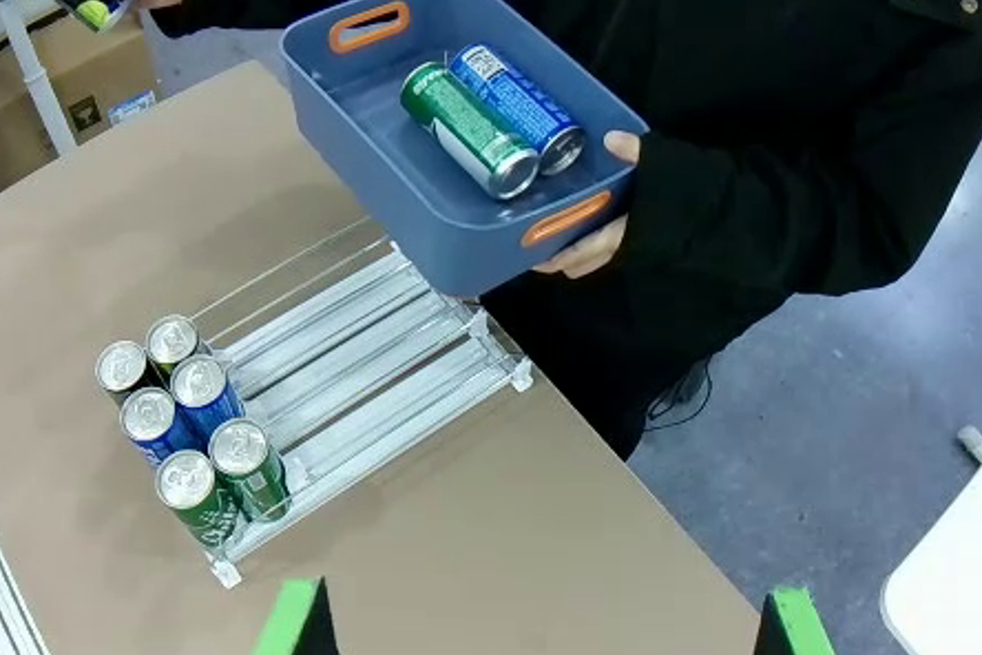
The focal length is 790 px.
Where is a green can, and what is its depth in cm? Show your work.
Pixel: (485, 147)
Opposite edges: (448, 151), (489, 110)
Apparent size = √((489 - 448)² + (151 - 110)²) = 58 px
Real size ≈ 4.8 cm
Depth = focal length · real size / apparent size = 790 · 4.8 / 58 = 65.4 cm
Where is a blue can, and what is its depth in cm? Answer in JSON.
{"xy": [540, 120], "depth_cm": 62.3}
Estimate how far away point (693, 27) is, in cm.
58.3
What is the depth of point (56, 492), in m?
0.73
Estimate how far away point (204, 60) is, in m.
2.27
